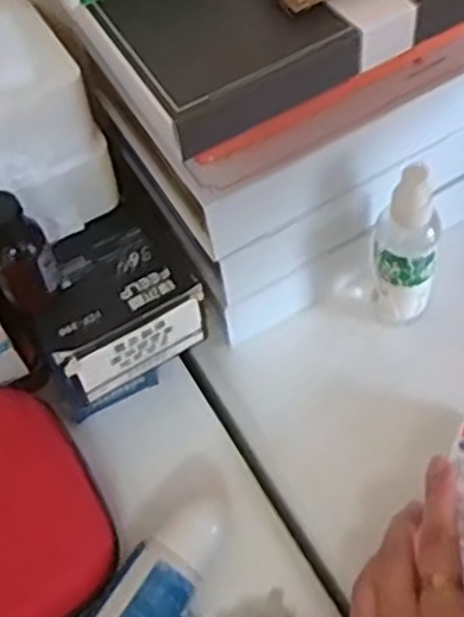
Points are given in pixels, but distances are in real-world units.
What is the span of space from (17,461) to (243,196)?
0.621 feet

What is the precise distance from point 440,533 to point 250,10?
27.5 cm

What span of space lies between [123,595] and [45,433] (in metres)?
0.10

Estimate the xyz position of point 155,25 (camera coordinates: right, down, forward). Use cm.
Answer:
(-3.7, -13.6, 37.5)

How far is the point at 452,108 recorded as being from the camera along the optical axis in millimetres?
457

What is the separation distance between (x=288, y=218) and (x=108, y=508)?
0.19 m

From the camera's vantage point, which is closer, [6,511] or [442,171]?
[6,511]

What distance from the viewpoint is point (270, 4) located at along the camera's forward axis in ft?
1.27

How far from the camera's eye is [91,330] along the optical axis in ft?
1.45

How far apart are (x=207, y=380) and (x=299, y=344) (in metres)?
0.07

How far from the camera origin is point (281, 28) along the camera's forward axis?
0.38m

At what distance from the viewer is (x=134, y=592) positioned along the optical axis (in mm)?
421

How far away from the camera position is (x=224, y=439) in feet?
1.66

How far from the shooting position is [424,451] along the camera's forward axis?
0.50m

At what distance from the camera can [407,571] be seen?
41.0 centimetres

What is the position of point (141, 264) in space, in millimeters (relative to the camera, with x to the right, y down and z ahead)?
(-51, -26, 461)

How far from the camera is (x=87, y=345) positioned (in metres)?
0.44

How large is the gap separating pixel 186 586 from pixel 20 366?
0.513 ft

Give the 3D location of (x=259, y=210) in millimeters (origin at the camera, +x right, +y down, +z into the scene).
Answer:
(15, -54, 433)
